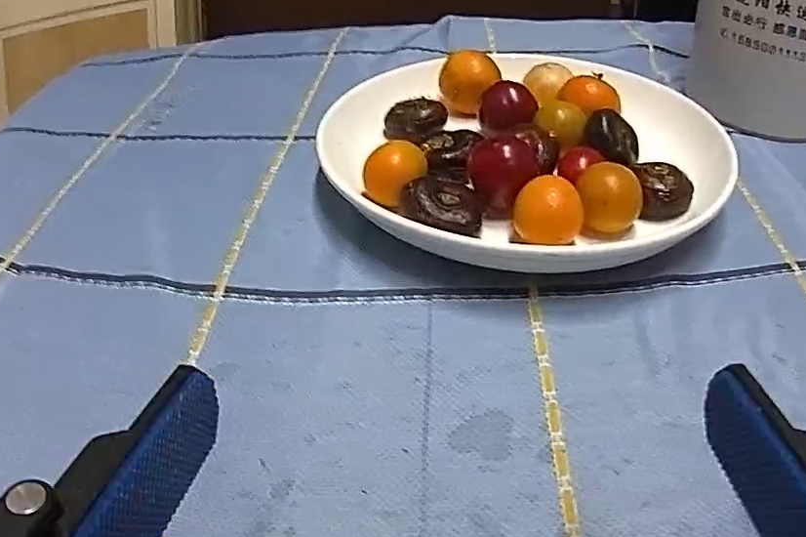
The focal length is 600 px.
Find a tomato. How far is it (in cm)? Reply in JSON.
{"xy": [546, 212], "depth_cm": 29.3}
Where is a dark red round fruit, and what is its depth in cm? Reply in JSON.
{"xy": [503, 164], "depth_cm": 31.4}
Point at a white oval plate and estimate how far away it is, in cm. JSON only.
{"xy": [676, 133], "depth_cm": 39.6}
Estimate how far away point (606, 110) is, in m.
0.36
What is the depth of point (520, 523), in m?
0.19
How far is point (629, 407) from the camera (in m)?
0.23
